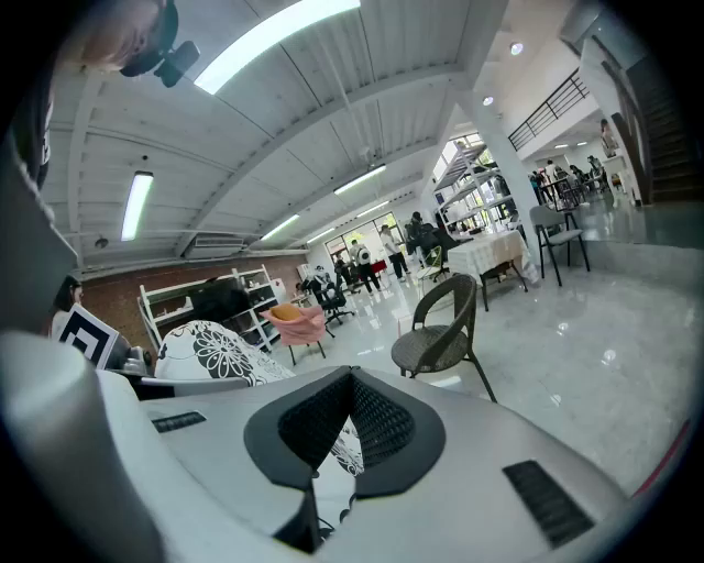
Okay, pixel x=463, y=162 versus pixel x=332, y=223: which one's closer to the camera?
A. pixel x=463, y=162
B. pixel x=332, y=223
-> A
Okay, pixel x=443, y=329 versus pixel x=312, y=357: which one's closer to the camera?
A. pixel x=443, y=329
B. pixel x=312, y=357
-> A
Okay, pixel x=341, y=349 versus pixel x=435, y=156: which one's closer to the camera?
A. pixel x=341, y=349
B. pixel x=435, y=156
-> A
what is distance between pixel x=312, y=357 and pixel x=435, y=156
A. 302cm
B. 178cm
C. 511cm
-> C
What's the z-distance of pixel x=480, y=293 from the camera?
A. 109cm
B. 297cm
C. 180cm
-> C
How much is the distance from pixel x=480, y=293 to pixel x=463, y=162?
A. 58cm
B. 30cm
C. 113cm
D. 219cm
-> D
